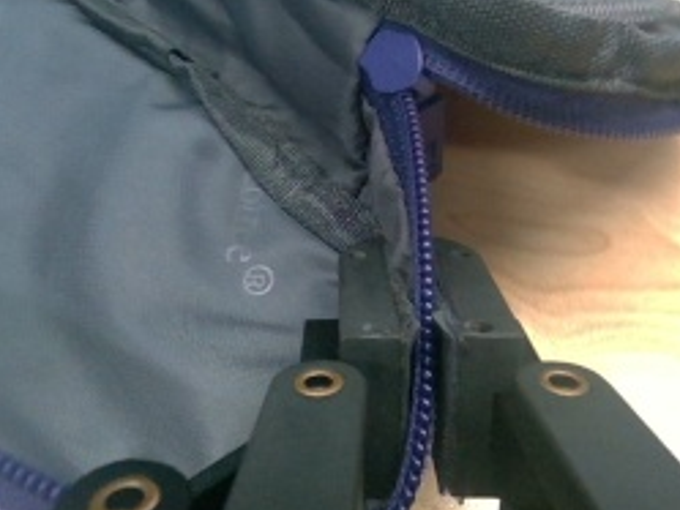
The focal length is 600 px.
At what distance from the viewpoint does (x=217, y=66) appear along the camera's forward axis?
0.527 feet

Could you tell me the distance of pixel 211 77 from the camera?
158 millimetres

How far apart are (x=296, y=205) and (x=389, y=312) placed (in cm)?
4.4

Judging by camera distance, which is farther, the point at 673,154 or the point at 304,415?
the point at 673,154

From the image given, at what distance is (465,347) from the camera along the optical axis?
3.01 inches

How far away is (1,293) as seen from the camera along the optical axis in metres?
0.119

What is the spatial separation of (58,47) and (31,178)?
0.170ft

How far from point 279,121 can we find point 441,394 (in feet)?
0.279

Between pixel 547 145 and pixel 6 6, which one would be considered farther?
pixel 6 6

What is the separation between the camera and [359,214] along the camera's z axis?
117mm

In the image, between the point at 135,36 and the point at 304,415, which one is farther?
the point at 135,36

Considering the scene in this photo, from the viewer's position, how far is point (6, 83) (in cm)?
16.7

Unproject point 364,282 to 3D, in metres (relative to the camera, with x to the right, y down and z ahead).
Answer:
(0.004, 0.004, 0.094)

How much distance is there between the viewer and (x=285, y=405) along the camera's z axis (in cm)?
6.7

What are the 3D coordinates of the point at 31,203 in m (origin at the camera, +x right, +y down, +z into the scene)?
(-0.070, -0.012, 0.136)

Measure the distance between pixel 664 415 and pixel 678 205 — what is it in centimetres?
5.1

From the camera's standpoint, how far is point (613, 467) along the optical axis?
0.056m
